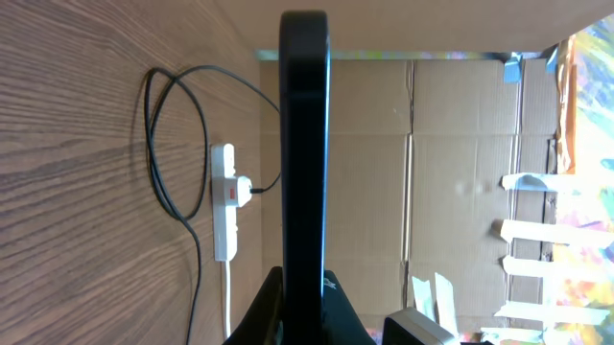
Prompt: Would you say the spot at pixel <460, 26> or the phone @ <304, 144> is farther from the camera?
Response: the spot at pixel <460, 26>

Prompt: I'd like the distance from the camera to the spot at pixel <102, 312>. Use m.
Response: 0.270 m

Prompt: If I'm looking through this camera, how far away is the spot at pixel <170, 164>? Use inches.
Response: 15.4 in

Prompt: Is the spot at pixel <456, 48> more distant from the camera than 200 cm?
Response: no

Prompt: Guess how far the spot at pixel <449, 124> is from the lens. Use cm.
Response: 90.1 cm

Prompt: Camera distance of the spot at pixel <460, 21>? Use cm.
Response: 65.0 cm

